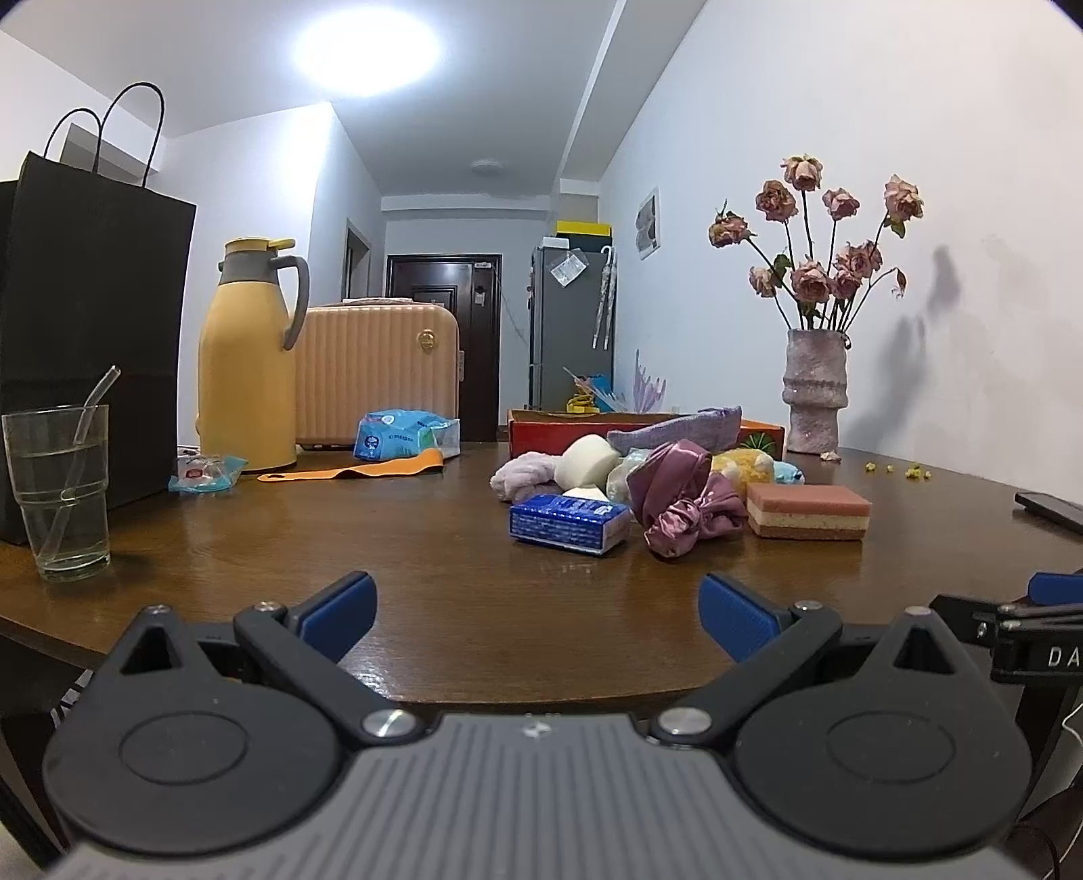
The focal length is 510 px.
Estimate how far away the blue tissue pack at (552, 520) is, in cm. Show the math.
Actual span: about 8.6 cm
Endpoints: (509, 513), (627, 533)
Span in the image = sqrt((627 - 509)^2 + (533 - 513)^2) = 120 px
Depth = focal length * actual span / span in the image = 510 * 8.6 / 120 = 36.5 cm
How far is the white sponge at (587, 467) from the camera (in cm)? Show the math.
Actual span: about 4.4 cm
Endpoints: (567, 450), (605, 483)
Span in the image = sqrt((605 - 567)^2 + (483 - 450)^2) = 50 px
Depth = focal length * actual span / span in the image = 510 * 4.4 / 50 = 44.9 cm
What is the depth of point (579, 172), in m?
3.662
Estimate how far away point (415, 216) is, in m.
4.767
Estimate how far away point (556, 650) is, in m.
0.213
